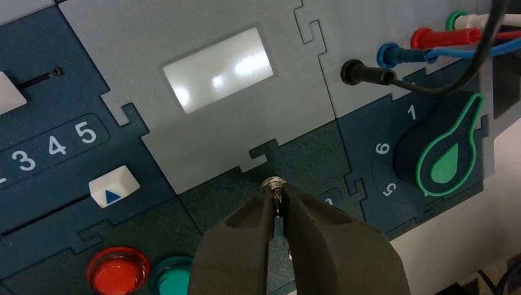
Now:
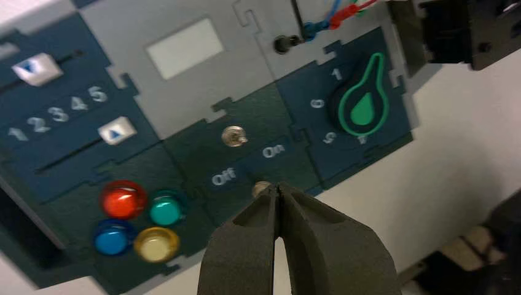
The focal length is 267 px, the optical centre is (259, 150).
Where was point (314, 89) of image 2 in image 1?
[382, 130]
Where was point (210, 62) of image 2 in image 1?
[253, 92]
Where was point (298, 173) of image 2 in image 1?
hidden
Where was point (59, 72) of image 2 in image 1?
[22, 101]
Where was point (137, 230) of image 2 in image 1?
out of view
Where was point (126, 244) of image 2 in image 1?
out of view
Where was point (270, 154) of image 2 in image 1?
hidden
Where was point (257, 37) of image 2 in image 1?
[321, 60]
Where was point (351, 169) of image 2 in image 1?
[407, 224]
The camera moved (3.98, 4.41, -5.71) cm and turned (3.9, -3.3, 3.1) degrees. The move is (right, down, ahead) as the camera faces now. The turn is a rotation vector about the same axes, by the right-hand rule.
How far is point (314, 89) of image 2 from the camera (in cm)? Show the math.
Match in image 1: (382, 130)
Lens distortion: small
Without the rotation = (382, 130) rotated by (-3.9, 3.3, -3.1) degrees = (400, 141)
Disparity in x = 400 − 314 = 86 px
Pixels from centre = 400 − 259 = 141 px
Depth = (focal length × move right − pixels from centre × move ahead) ÷ disparity = (267 × 3.98 − 141 × (-5.71)) ÷ 86 = (1062.66 − (-805.11)) ÷ 86 = 1867.77 ÷ 86 = 21.7 cm
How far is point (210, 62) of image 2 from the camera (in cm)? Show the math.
Match in image 1: (253, 92)
Lens distortion: small
Without the rotation = (253, 92) rotated by (-3.9, 3.3, -3.1) degrees = (266, 111)
Disparity in x = 266 − 210 = 56 px
Pixels from centre = 266 − 259 = 7 px
Depth = (focal length × move right − pixels from centre × move ahead) ÷ disparity = (267 × 3.98 − 7 × (-5.71)) ÷ 56 = (1062.66 − (-39.97)) ÷ 56 = 1102.63 ÷ 56 = 19.7 cm
